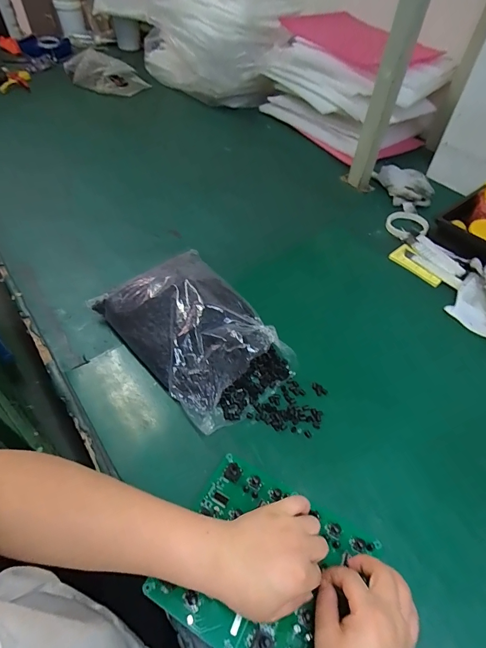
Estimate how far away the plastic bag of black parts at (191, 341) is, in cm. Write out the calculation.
Endpoints: (126, 282), (244, 417)
Physical size ≈ 27.3 cm
Size in pixels = √((244 - 126)² + (417 - 282)²) = 179 px
Focal length ≈ 350 px
Distance from the camera = focal length × physical size / size in pixels = 350 × 27.3 / 179 = 53.4 cm
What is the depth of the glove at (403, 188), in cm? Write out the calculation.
Endpoints: (389, 164), (423, 207)
Physical size ≈ 13.4 cm
Size in pixels = √((423 - 389)² + (207 - 164)²) = 55 px
Distance from the camera = focal length × physical size / size in pixels = 350 × 13.4 / 55 = 85.3 cm
